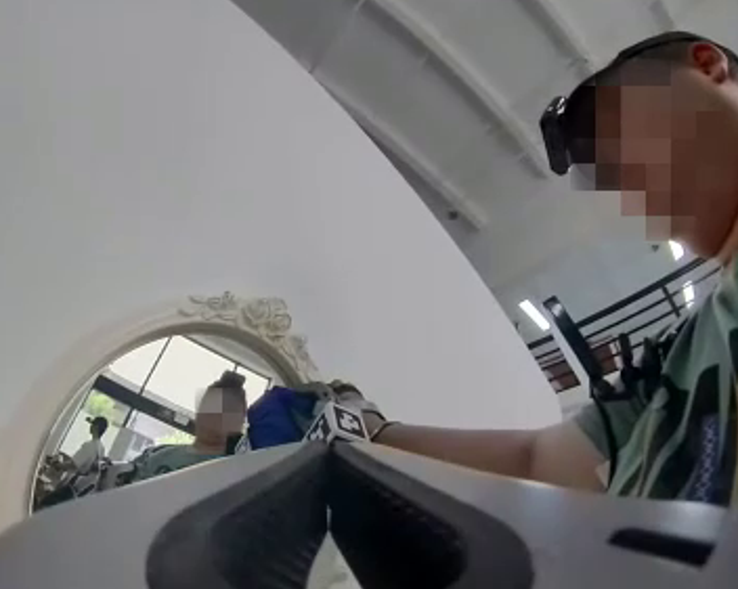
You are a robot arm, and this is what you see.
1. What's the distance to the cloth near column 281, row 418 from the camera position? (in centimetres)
The camera is 52.7 cm from the cloth near column 281, row 418.
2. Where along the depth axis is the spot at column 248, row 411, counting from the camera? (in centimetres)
54.2 cm, roughly.
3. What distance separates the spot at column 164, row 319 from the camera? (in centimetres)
Close to 46.9 cm.
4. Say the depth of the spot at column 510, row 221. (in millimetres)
About 5711 mm.
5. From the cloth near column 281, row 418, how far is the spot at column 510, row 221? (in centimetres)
Straight line: 610.9 cm.
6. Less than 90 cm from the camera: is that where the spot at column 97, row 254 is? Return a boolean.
true
